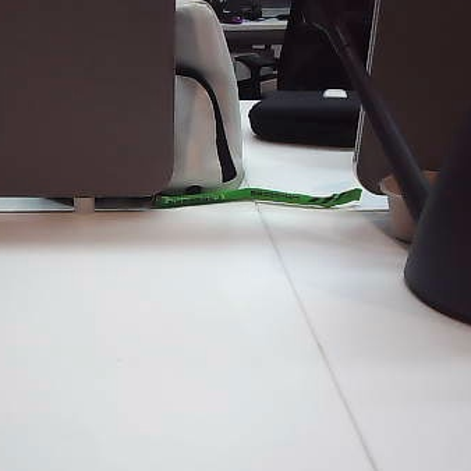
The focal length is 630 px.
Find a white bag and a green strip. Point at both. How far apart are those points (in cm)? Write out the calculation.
White bag: at (205, 91), depth ≈ 74.2 cm
Green strip: at (243, 192), depth ≈ 76.4 cm
Offset in the image plane ≈ 12.5 cm
Depth offset = 76.4 - 74.2 = 2.2 cm
Distance = √(offset in the image plane² + depth offset²) = √(12.5² + 2.2²) = 12.7 cm
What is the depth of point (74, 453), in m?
0.357
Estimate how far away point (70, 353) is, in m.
0.452
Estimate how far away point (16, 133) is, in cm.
67.4
